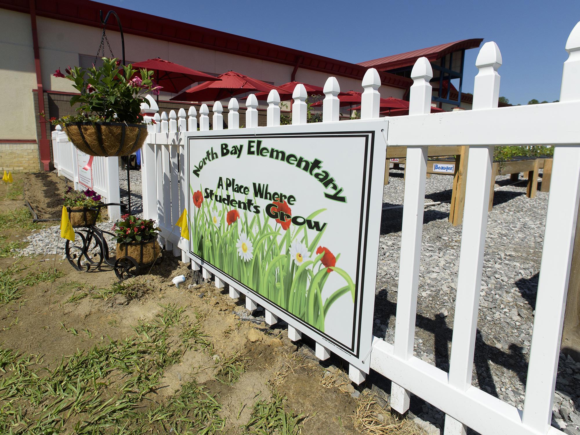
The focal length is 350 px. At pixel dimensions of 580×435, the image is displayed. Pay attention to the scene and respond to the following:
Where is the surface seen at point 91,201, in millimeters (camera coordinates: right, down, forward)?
(-2645, -207, 4645)

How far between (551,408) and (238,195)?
2.13 m

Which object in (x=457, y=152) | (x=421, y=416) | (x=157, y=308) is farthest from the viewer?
(x=457, y=152)

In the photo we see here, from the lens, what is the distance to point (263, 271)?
247 cm

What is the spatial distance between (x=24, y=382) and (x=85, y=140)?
6.00 feet

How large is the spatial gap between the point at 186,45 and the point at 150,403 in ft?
47.3

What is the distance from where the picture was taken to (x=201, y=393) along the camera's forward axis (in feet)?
6.38

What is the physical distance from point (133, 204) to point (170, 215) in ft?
10.6

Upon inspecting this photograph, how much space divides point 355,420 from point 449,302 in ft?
5.44

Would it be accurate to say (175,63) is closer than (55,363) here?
No

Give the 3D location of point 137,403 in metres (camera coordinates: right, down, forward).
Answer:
(-0.82, 1.00, 1.87)

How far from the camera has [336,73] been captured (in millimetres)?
18297

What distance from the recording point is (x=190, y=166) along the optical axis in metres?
3.35

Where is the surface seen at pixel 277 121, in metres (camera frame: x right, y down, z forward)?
(-0.08, -0.65, 2.35)

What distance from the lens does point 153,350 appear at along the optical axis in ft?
7.57

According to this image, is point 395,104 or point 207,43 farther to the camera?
point 207,43

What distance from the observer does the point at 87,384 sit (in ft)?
6.55

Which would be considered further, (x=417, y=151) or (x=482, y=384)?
(x=482, y=384)

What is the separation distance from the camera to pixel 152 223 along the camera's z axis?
11.9 ft

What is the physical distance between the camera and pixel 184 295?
3.16 metres

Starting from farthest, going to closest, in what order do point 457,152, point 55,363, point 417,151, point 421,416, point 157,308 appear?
1. point 457,152
2. point 157,308
3. point 55,363
4. point 421,416
5. point 417,151

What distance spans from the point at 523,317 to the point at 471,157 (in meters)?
2.05

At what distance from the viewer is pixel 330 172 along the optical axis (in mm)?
1860
